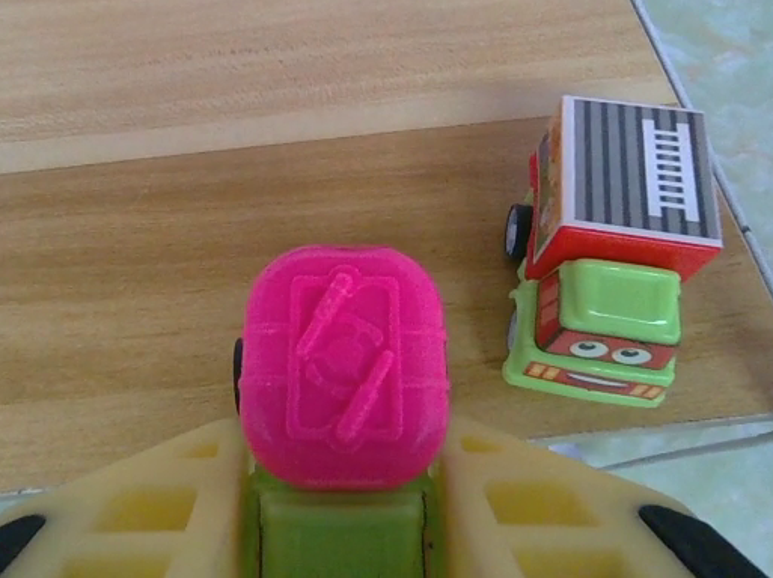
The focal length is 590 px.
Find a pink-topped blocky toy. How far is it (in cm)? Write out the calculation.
Location: (344, 383)
Edges: (343, 249), (343, 489)
Apparent size = 489 - 249 = 240 px
Physical size ≈ 2.8 cm
Distance = focal length · physical size / apparent size = 590 · 2.8 / 240 = 6.9 cm
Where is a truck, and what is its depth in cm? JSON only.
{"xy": [615, 225], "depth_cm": 9.7}
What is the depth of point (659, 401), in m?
0.111
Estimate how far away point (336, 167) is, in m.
0.149
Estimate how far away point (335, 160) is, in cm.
15.0
